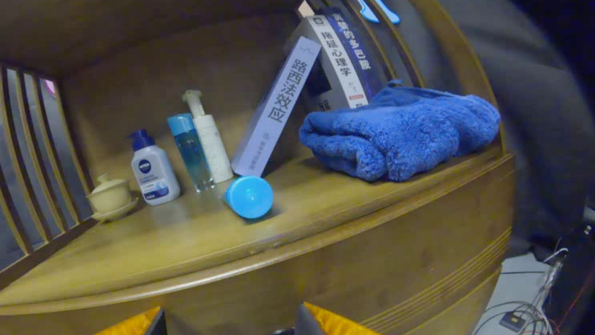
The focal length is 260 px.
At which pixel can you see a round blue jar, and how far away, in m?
[248, 197], 0.183 m

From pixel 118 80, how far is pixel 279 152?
37.6 centimetres

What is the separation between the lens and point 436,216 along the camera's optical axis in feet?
0.537

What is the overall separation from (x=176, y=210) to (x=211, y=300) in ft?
0.676

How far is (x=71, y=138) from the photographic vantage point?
38.3 centimetres

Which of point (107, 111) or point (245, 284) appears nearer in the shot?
point (245, 284)

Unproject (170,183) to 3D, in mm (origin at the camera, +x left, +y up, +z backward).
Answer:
(202, -26, -385)

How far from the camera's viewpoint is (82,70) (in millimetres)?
392

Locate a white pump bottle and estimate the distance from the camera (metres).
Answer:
(208, 137), 0.427 metres

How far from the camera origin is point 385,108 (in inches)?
8.46

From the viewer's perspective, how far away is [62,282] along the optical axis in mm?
119

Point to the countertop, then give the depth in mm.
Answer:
[160,241], 182 mm

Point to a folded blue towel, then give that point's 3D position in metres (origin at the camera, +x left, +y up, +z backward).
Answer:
(400, 133), at (-0.077, 0.031, -0.184)

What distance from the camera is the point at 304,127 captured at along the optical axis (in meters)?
0.330

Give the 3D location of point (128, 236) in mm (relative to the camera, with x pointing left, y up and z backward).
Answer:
(171, -78, -219)

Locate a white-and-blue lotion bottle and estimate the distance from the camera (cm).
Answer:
[154, 171], 37.7 cm

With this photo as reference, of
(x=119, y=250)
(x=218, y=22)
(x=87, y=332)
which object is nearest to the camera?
(x=87, y=332)

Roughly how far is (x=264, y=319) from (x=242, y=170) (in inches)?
9.42

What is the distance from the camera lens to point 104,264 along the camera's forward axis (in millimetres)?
148

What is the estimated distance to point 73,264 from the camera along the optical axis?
158 millimetres

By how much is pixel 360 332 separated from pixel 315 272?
50mm

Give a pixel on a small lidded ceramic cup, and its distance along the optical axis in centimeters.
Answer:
[110,197], 34.5 centimeters

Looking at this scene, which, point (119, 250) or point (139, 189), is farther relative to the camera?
point (139, 189)
